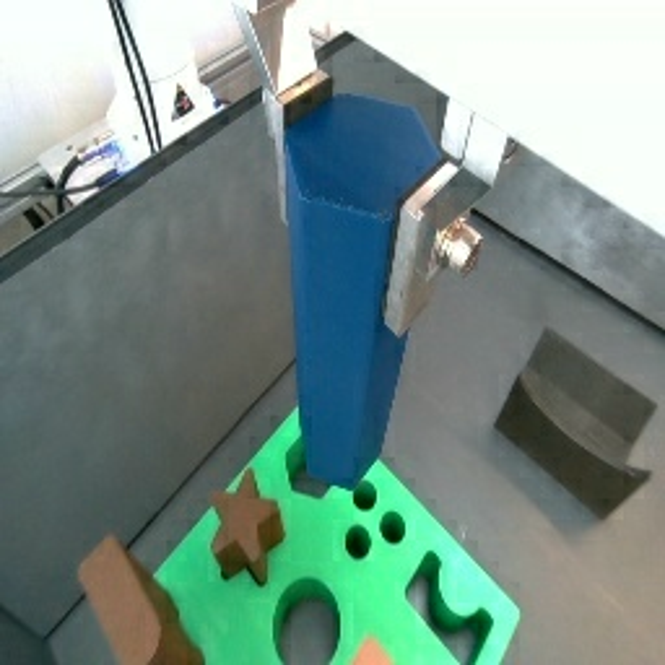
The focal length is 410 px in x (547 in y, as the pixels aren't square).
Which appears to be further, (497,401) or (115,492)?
(497,401)

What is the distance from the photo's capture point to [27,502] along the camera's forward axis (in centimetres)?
34.2

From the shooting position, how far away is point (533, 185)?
567 mm

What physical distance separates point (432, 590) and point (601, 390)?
0.837 feet

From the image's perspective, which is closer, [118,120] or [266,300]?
[266,300]

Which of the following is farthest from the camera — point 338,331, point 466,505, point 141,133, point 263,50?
point 141,133

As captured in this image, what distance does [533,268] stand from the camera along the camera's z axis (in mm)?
561

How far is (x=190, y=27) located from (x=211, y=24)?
0.055 m

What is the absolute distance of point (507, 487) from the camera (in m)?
0.414

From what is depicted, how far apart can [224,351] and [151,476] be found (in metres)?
0.118

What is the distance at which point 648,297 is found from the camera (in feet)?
1.644

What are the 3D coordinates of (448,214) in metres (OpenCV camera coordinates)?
(0.032, -0.024, 0.106)

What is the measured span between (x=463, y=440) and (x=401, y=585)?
16.0cm

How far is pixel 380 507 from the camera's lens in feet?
1.167

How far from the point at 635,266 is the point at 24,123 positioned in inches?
38.47

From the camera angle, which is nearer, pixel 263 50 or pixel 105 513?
pixel 263 50

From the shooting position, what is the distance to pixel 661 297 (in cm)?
49.6

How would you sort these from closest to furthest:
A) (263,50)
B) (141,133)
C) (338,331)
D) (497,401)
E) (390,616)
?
(263,50) < (338,331) < (390,616) < (497,401) < (141,133)

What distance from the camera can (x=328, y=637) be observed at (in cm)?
34.9

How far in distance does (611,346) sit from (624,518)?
169 millimetres

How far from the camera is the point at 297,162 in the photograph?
125mm

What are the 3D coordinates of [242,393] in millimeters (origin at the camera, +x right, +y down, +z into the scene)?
(-90, 48, 451)

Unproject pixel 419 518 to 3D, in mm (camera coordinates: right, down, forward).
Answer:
(82, 119, 350)
